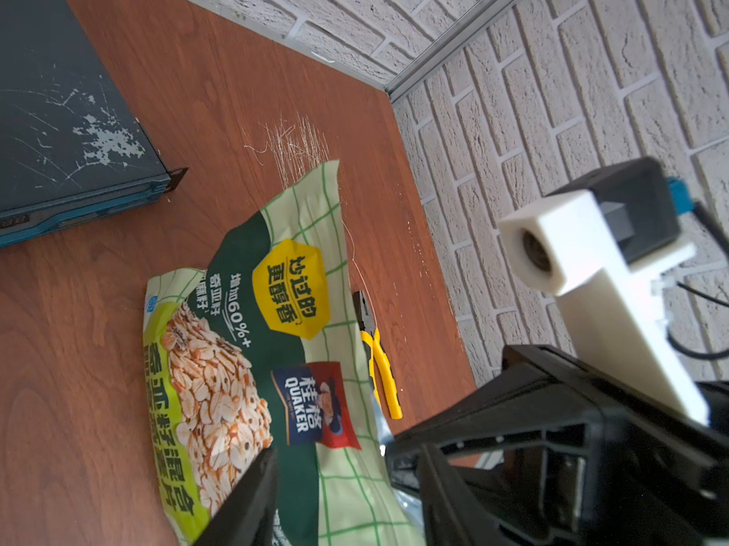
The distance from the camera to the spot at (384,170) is 58.4 cm.
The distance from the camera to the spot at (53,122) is 20.1 cm.
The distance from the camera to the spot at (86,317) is 21.9 cm.
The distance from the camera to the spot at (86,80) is 22.2 cm.
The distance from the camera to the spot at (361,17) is 52.1 cm.
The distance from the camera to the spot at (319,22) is 49.7 cm.
